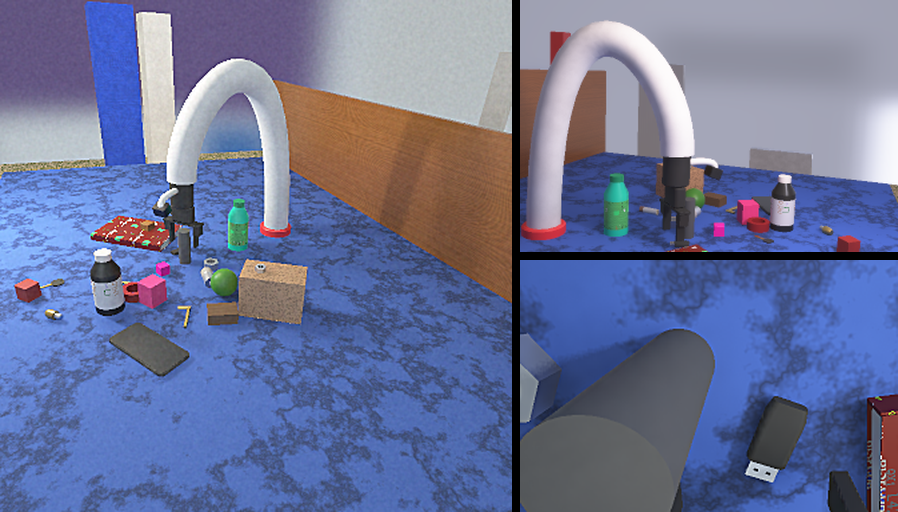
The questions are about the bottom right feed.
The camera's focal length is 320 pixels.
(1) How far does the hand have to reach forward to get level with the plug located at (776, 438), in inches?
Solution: 0.5in
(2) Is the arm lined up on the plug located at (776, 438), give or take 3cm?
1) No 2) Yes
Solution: 2) Yes
